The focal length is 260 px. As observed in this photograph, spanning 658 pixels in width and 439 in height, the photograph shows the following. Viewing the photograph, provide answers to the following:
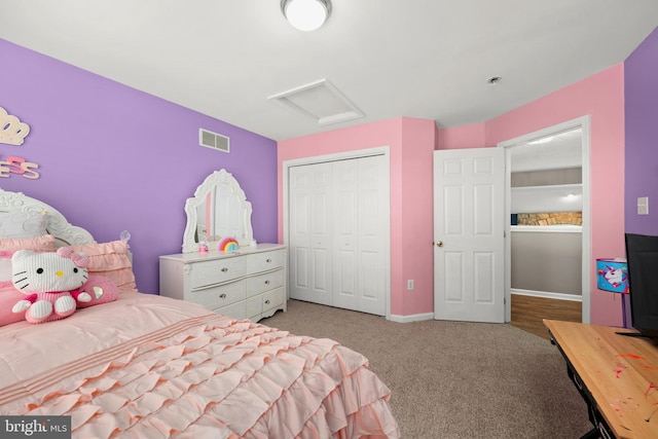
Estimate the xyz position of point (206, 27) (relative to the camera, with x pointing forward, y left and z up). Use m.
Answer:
(1.70, 0.79, 1.23)

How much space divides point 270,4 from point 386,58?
0.92 m

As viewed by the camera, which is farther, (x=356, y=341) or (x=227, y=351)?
(x=356, y=341)

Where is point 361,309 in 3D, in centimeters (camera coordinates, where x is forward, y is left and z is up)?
(348, -43, -119)

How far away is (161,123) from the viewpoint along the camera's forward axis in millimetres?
2643

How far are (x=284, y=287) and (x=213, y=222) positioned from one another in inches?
47.8

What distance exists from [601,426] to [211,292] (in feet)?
8.62

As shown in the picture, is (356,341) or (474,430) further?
(356,341)

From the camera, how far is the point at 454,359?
88.5 inches

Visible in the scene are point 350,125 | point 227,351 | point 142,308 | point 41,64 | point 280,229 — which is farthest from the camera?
point 280,229

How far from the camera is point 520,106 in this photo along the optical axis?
9.38 feet

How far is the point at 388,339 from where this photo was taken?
264cm

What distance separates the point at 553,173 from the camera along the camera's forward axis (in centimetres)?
474

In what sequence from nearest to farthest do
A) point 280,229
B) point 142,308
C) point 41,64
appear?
point 142,308, point 41,64, point 280,229

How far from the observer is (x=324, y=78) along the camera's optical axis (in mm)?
2303

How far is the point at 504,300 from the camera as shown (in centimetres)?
304

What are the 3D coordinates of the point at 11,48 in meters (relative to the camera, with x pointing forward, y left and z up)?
(1.81, 2.17, 1.17)

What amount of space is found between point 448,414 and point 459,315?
171 centimetres

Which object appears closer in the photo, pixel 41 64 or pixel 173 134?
pixel 41 64

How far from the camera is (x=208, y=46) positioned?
6.17 feet

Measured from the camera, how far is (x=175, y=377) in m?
0.83

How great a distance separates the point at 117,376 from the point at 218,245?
236 cm

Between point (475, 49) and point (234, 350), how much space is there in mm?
2432
